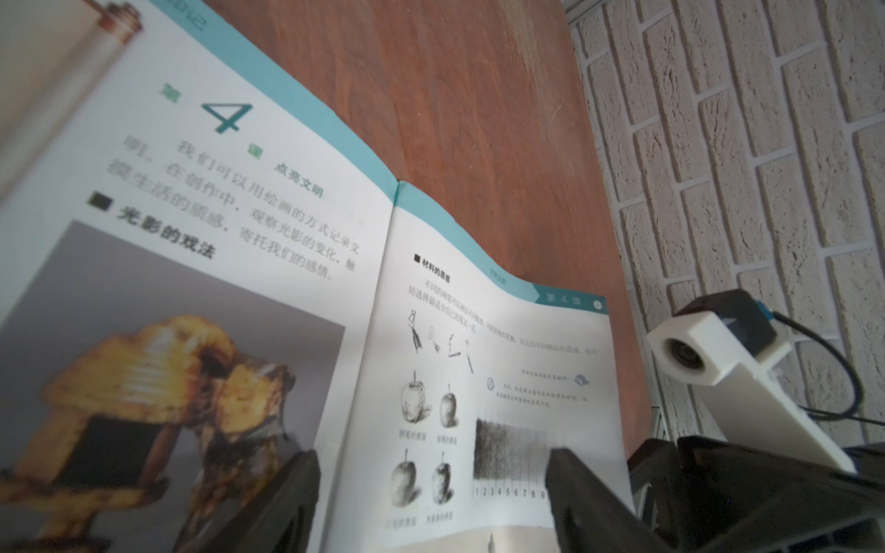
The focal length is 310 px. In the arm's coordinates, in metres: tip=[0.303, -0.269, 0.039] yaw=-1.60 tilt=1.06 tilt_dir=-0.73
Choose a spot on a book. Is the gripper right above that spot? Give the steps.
Book: pixel (253, 306)
Where the gripper would land: (376, 439)
Offset right in the image ≈ -0.047 m
Offset up in the image ≈ 0.041 m
Image right, in the arm's axes = (cos(yaw), sin(yaw)) = (cos(-1.60), sin(-1.60)) = (-0.029, -1.000)
Image up, in the arm's axes = (-sin(yaw), cos(yaw)) = (1.000, -0.029)
Move = offset right × image right + offset up × image up = -0.047 × (-0.029, -1.000) + 0.041 × (1.000, -0.029) = (0.042, 0.046) m
Goal = tip + move = (0.303, -0.269) + (0.042, 0.046) = (0.345, -0.223) m
Length of the move = √(0.042² + 0.046²) = 0.062 m
Lined up (within 0.02 m)? 0.062 ≥ 0.02, so no
